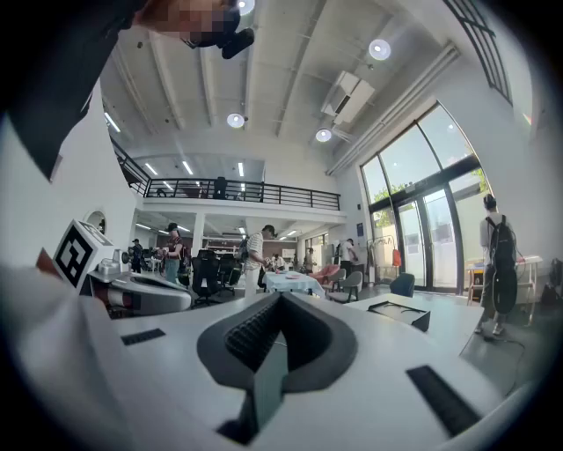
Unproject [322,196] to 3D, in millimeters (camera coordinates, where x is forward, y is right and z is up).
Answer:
(5356, 1612, 1298)

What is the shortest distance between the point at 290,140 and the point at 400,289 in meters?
6.373

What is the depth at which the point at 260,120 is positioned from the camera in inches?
177.27

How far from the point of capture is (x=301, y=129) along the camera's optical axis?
4.786 metres

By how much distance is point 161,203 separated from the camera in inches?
147.76

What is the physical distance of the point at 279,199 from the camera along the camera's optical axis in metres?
4.873

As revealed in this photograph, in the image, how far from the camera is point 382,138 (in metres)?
3.247

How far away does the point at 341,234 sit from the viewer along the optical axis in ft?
17.255

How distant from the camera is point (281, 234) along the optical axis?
21.462 ft

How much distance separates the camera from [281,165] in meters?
5.336

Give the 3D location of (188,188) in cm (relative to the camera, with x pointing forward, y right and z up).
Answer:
(427.7, -356.1, 146.5)

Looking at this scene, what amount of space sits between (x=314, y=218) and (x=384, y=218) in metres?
2.385

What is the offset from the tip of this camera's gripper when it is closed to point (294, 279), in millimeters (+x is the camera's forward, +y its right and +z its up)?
(1792, 163, -713)

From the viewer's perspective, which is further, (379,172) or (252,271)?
(379,172)

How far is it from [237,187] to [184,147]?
3.212 meters

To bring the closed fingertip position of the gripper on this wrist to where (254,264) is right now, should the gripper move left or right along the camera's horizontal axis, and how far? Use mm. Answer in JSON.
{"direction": "left", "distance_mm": 474}

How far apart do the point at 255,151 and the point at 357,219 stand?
16.173ft

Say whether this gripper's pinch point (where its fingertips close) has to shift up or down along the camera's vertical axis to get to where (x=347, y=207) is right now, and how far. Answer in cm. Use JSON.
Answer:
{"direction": "up", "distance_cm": 87.6}

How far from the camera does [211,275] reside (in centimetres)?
221.0

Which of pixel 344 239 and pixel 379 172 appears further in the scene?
pixel 344 239

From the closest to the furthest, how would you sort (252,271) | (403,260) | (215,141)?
(252,271) < (403,260) < (215,141)

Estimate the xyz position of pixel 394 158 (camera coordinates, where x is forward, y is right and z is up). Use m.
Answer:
(3.201, 3.496, 2.207)

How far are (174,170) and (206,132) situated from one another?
9.606 ft

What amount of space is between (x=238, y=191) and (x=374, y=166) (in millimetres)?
5083

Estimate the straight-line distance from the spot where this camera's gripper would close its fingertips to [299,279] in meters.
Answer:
1.947

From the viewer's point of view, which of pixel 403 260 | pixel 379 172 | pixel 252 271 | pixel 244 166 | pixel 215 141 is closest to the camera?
pixel 252 271

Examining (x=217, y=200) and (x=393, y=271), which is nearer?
(x=393, y=271)
